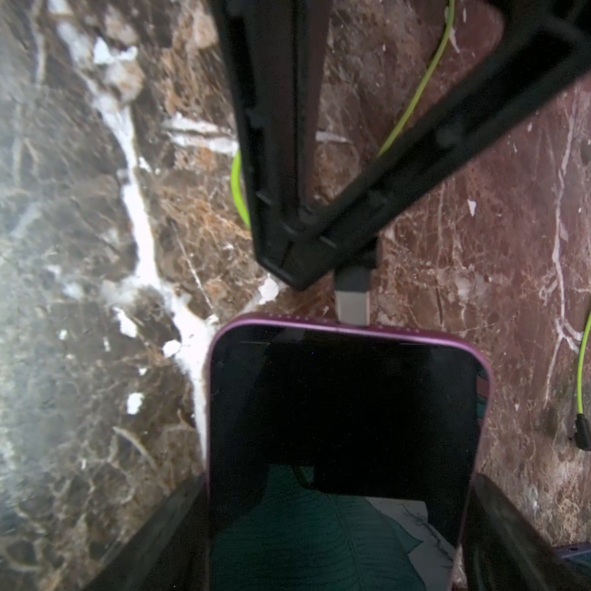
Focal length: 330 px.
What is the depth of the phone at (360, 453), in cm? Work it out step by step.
True size ≈ 7.0 cm
Edge pixels: (208, 451), (475, 456)
Size in pixels = √((475 − 208)² + (456 − 451)²) = 267 px
Distance from the camera = focal length × true size ÷ size in pixels = 330 × 7.0 ÷ 267 = 8.7 cm
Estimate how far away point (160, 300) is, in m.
0.11
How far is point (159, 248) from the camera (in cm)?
11.2
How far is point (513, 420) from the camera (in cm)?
19.4
